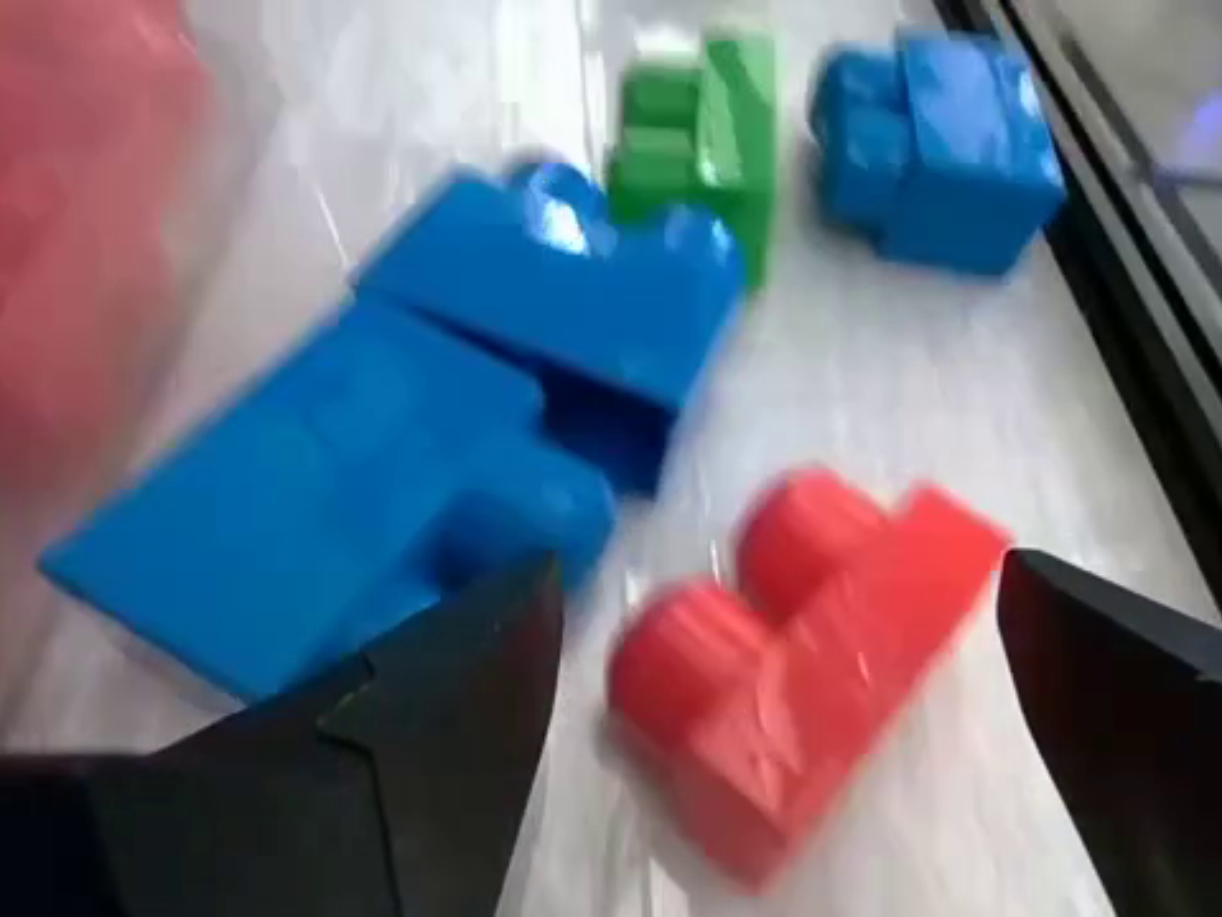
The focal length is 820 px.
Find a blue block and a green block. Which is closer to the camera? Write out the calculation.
Blue block: at (375, 480), depth ~ 13.0 cm
Green block: at (696, 151), depth ~ 18.9 cm
Compare the depths: 13.0 < 18.9
Closer: blue block
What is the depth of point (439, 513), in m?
0.131
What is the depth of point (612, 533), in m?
0.149
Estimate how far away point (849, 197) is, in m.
0.216
